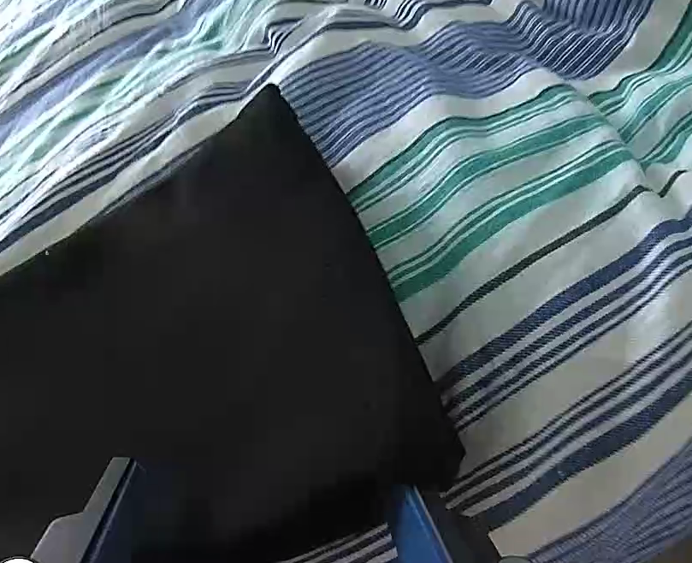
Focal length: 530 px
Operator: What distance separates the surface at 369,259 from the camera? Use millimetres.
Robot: 155 millimetres.
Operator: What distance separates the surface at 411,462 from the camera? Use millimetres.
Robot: 128 millimetres.
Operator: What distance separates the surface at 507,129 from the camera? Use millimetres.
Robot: 183 millimetres.
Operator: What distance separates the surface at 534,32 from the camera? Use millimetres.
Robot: 222 millimetres.
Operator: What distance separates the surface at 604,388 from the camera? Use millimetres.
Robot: 129 millimetres.
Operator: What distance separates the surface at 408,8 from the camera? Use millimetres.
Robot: 243 millimetres.
